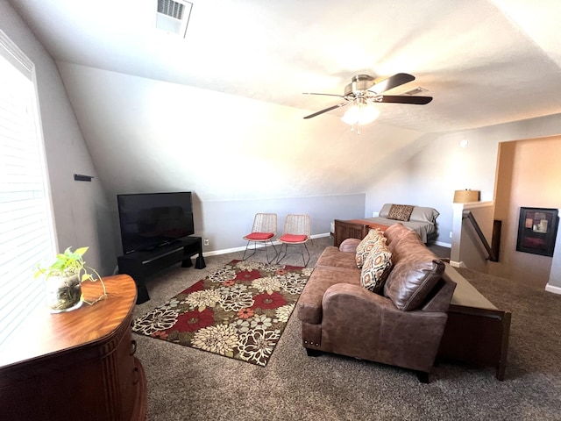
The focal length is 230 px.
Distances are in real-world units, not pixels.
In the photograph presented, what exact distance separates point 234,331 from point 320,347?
33.2 inches

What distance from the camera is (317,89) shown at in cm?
256

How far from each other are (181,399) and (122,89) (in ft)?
9.11

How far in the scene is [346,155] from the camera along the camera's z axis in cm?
459

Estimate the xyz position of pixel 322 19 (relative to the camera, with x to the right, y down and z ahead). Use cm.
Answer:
(26, -121, 147)

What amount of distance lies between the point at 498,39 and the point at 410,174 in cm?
431

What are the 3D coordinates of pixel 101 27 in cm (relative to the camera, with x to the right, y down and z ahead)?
(-120, -123, 155)

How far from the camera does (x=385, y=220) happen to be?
5102mm

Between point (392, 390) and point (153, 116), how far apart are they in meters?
3.41

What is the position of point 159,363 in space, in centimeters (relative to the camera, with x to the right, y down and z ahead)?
(-94, 119, 181)

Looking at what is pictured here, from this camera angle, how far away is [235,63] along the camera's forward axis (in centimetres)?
200

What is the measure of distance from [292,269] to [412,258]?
7.26ft

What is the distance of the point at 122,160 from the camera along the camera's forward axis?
3.07 metres

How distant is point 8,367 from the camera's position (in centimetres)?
79

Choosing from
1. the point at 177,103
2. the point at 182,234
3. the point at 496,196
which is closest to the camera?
the point at 177,103

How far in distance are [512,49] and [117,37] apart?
2.95 m

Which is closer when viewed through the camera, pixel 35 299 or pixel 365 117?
pixel 35 299

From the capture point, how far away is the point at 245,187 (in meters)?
4.33

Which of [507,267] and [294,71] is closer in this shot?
[294,71]

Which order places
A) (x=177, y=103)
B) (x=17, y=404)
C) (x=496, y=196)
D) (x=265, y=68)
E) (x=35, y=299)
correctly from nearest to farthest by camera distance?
(x=17, y=404), (x=35, y=299), (x=265, y=68), (x=177, y=103), (x=496, y=196)

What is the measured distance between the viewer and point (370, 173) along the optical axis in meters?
5.54

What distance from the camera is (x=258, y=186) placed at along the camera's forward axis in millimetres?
4434

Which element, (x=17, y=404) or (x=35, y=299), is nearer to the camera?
(x=17, y=404)
